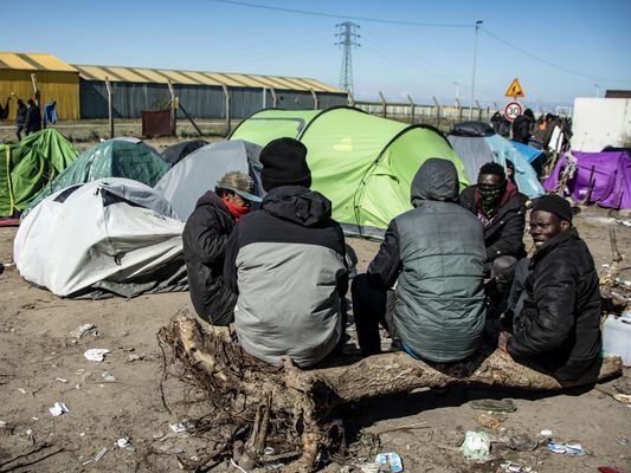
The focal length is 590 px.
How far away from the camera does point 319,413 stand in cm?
334

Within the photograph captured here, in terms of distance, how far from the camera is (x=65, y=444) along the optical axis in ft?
11.5

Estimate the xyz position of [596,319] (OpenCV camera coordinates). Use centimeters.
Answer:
(177, 53, 374)

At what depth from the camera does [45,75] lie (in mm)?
28843

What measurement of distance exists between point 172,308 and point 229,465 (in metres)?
2.63

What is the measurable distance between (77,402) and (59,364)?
0.67m

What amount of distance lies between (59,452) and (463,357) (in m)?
2.49

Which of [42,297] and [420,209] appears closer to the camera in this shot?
[420,209]

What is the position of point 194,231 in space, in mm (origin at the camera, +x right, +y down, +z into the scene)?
(-843, -37, 4091)

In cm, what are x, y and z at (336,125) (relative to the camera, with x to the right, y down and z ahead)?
(34, -177, 940)

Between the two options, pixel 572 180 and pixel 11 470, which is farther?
pixel 572 180

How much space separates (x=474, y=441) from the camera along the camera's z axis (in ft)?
11.7

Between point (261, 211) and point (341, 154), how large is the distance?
5.80 m

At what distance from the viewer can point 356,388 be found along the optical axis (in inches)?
140

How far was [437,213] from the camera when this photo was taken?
351cm

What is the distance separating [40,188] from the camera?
908cm

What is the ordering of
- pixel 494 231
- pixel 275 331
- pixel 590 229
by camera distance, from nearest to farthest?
pixel 275 331 → pixel 494 231 → pixel 590 229

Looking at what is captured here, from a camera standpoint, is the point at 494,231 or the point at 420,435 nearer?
the point at 420,435

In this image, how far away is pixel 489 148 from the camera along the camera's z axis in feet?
38.6

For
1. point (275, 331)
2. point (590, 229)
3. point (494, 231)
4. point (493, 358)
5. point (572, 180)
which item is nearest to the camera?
point (275, 331)

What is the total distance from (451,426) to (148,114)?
19.0 metres

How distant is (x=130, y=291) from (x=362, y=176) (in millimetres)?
4073

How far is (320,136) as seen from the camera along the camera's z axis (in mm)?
9322
